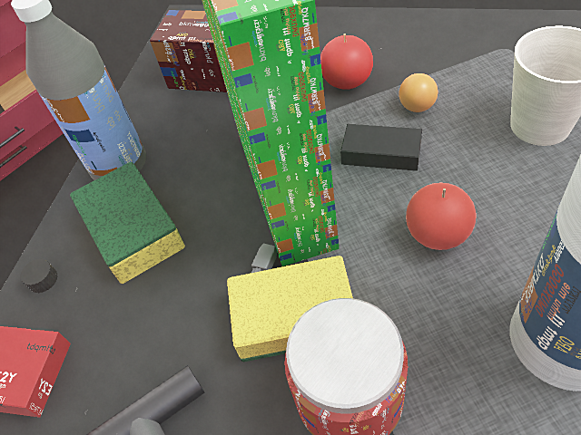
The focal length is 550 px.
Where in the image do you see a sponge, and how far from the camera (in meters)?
(127,222), 0.543 meters

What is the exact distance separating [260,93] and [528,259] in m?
0.299

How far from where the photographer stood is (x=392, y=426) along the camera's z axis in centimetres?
41.5

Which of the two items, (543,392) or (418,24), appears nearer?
(543,392)

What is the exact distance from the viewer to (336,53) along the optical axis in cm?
63.6

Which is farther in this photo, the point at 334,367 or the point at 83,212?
the point at 83,212

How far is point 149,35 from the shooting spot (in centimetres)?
237.7

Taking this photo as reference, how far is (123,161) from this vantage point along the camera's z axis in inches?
24.08

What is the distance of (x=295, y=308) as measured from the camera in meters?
0.467

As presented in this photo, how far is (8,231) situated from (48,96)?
57.05 inches

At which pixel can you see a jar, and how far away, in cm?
(347,369), 36.6 cm

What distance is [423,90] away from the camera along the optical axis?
23.78 inches

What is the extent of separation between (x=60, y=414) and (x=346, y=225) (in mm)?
310

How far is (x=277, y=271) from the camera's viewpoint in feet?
1.613

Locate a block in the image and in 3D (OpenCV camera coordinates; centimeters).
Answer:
(381, 147), at (9.6, -7.4, 58.1)

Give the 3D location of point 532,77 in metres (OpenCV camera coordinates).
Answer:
(0.226, -0.131, 0.518)

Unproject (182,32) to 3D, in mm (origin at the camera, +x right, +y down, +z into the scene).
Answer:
(-129, -223, 664)

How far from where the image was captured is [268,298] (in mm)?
476

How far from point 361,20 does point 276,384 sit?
0.518m

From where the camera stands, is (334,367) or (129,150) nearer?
(334,367)
